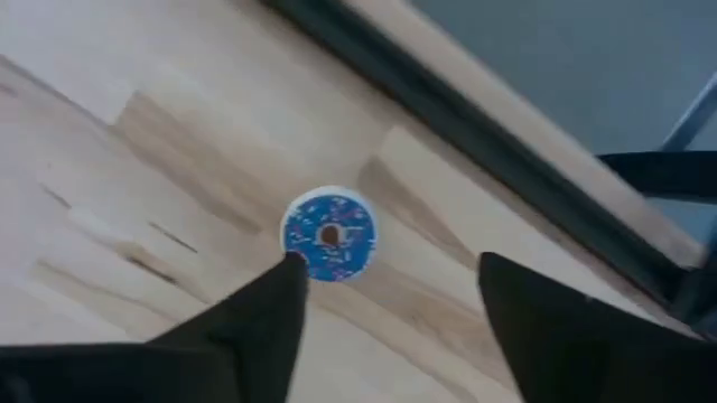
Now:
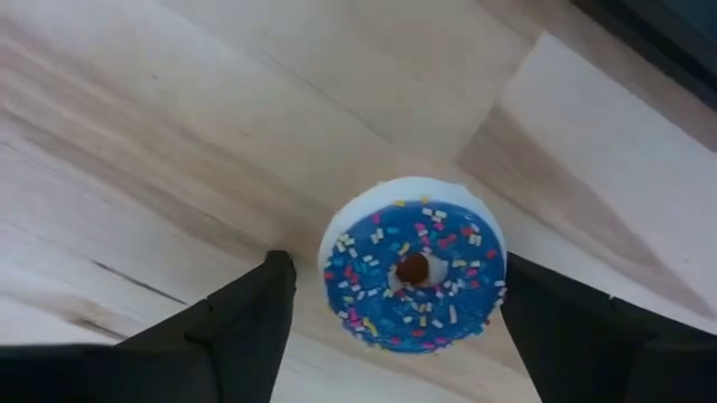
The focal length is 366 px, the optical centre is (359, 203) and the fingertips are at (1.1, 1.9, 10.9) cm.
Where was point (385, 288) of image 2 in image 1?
[314, 239]
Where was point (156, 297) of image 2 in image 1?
[183, 248]
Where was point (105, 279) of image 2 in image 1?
[155, 235]
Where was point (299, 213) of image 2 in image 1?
[270, 202]
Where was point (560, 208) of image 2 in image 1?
[408, 210]
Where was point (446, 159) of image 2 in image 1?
[349, 178]
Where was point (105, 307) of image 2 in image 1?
[151, 253]
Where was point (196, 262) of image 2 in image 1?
[211, 229]
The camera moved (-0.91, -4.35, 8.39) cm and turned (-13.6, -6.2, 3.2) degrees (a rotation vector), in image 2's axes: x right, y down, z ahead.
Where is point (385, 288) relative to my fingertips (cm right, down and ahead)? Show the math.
Match in image 1: (314, 239)
Lens distortion: small
Corrected for the turn = (314, 239) rotated by (13.6, 6.2, -3.2) degrees = (354, 153)
Disparity in y = 153 - 288 = -135 px
Pixels from centre = 153 - 203 = -50 px
Depth = (focal length * move down - pixels from centre * move ahead) / disparity = (366 * (-4.35) - (-50) * 8.39) / (-135) = (-1592.1 - (-419.5)) / (-135) = -1172.6 / (-135) = 8.7 cm
Right of the camera = (x - centre x) * depth / focal length = (385 - 359) * 8.7 / 366 = 0.6 cm
Down from the camera = (y - centre y) * depth / focal length = (288 - 203) * 8.7 / 366 = 2.0 cm
Offset = (right, down, depth) - fingertips = (0.6, 2.0, 8.7) - (1.1, 1.9, 10.9) = (-0.5, 0.1, -2.2) cm
Would closing now pinch that exact spot? yes
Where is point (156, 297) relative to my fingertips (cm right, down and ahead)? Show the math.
Match in image 1: (183, 248)
Lens distortion: small
Corrected for the turn = (183, 248) rotated by (13.6, 6.2, -3.2) degrees = (230, 169)
Disparity in y = 169 - 297 = -128 px
Pixels from centre = 169 - 203 = -34 px
Depth = (focal length * move down - pixels from centre * move ahead) / disparity = (366 * (-4.35) - (-34) * 8.39) / (-128) = (-1592.1 - (-285.26)) / (-128) = -1306.84 / (-128) = 10.2 cm
Right of the camera = (x - centre x) * depth / focal length = (156 - 359) * 10.2 / 366 = -5.7 cm
Down from the camera = (y - centre y) * depth / focal length = (297 - 203) * 10.2 / 366 = 2.6 cm
Offset = (right, down, depth) - fingertips = (-5.7, 2.6, 10.2) - (1.1, 1.9, 10.9) = (-6.8, 0.7, -0.7) cm
Would closing now pinch that exact spot? no
